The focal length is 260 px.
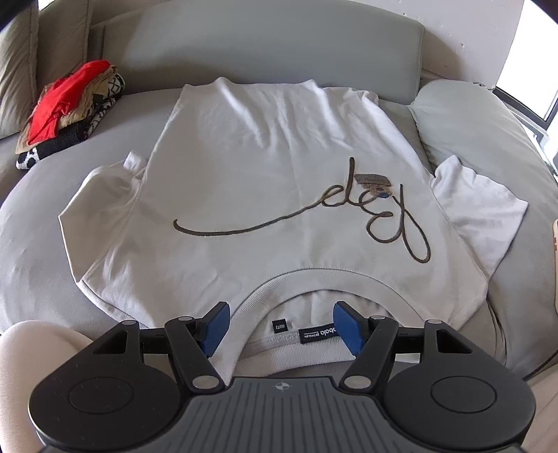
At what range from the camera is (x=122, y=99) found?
454 mm

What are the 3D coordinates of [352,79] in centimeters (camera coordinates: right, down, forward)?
(15.5, -36.2, 48.1)

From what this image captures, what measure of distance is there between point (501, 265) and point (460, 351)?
0.905ft

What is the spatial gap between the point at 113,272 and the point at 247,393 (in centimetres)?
19.1

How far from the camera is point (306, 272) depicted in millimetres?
205

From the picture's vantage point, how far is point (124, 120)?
15.04 inches

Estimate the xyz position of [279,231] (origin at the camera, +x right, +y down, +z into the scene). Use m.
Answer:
(-0.004, -0.008, 0.233)

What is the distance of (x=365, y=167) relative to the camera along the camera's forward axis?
0.316 metres

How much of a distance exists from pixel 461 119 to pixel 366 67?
0.239 m

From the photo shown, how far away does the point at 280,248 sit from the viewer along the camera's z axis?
22.0 centimetres

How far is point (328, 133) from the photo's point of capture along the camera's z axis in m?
0.361

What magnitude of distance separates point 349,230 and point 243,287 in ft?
0.376

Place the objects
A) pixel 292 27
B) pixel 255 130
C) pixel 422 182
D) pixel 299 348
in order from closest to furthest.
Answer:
pixel 299 348
pixel 422 182
pixel 255 130
pixel 292 27

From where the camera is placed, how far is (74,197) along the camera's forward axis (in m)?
0.198

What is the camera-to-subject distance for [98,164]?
0.966 ft

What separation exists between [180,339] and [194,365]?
17 mm

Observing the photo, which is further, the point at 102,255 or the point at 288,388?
the point at 102,255

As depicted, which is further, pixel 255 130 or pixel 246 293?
pixel 255 130

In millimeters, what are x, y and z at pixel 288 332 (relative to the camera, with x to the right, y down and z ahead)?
(3, 66, 173)

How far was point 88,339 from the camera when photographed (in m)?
0.150

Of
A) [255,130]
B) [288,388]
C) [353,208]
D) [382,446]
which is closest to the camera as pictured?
[382,446]

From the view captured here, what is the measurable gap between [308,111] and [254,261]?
312 millimetres
